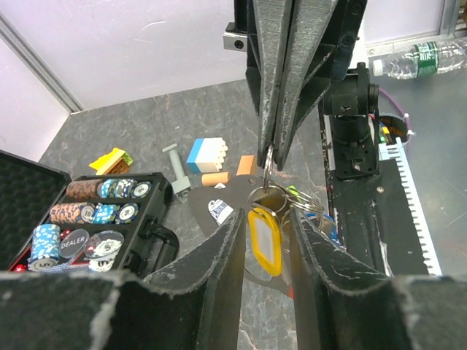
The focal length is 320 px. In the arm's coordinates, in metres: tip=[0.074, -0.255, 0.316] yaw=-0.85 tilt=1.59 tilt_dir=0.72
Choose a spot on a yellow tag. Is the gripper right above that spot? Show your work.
Yellow tag: pixel (262, 222)
Spot straight below the gripper: (269, 222)
Gap right in the image ≈ -0.004 m
Gap up in the image ≈ 0.001 m
Image right, in the arm's axes = (cos(yaw), sin(yaw)) = (cos(-0.85), sin(-0.85)) = (0.660, -0.751)
Image up, in the arm's axes = (-sin(yaw), cos(yaw)) = (0.751, 0.660)
Move = gap right × image right + gap up × image up = -0.004 × (0.660, -0.751) + 0.001 × (0.751, 0.660) = (-0.002, 0.004) m
Goal = tip + move = (0.074, -0.255) + (-0.002, 0.004) = (0.072, -0.251) m
Distance to move = √((-0.002)² + 0.004²) = 0.004 m
Lined up (within 0.02 m)? 0.004 < 0.02, so yes
